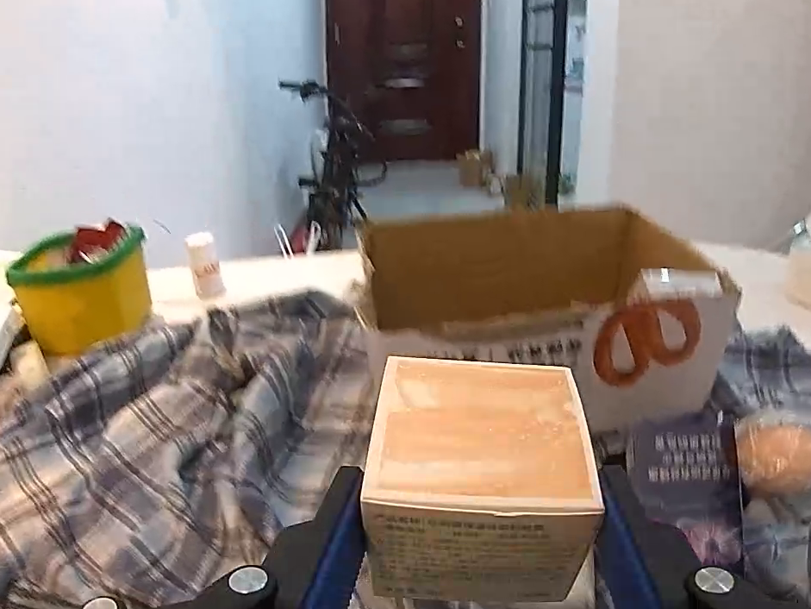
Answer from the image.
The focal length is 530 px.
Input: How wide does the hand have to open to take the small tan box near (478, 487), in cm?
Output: Maybe 4.9 centimetres.
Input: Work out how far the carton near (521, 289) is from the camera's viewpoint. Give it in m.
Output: 0.398 metres or so.
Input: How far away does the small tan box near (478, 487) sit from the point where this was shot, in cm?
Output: That's 10.6 centimetres.
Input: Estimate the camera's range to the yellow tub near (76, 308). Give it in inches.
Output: Roughly 14.1 inches.
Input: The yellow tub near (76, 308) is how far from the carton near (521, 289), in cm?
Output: My estimate is 38.1 centimetres.
